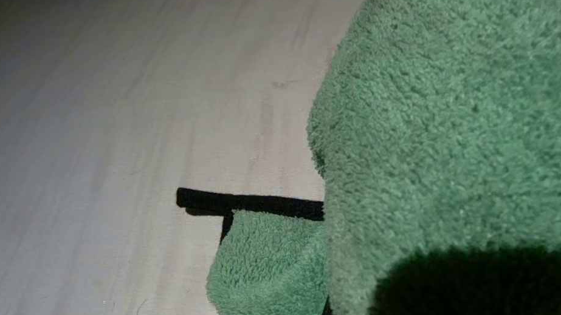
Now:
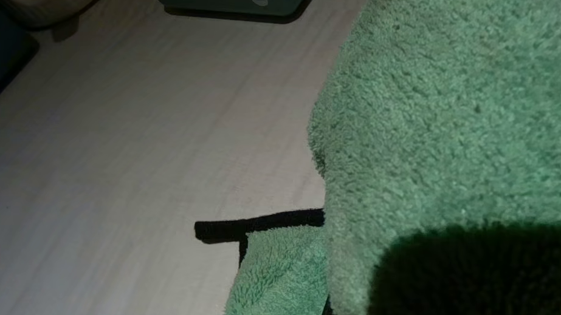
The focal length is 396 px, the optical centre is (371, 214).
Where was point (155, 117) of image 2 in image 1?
[13, 72]
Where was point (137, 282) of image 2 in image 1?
[4, 192]
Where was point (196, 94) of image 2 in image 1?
[51, 49]
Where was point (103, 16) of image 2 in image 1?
out of view
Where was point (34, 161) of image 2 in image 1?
out of view
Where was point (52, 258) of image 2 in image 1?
out of view
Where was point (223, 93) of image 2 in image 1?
[76, 43]
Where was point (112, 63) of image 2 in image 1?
out of view
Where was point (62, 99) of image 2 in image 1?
out of view
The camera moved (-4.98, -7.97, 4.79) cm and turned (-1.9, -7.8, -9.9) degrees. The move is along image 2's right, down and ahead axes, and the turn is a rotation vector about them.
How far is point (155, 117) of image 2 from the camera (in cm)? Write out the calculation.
Match in image 1: (13, 72)
Lens distortion: small
Corrected for the turn = (13, 72) rotated by (1.9, 7.8, 9.9) degrees = (123, 22)
Shift in y = 22 − 117 = -95 px
Pixels from centre = 22 − 214 = -192 px
Depth = (focal length × move down − pixels from centre × move ahead) / shift = (396 × (-7.97) − (-192) × 4.79) / (-95) = (-3156.12 − (-919.68)) / (-95) = -2236.44 / (-95) = 23.5 cm
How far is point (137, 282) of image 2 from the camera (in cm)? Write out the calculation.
Match in image 1: (4, 192)
Lens distortion: too large to triangulate
Depth ≈ 17.7 cm
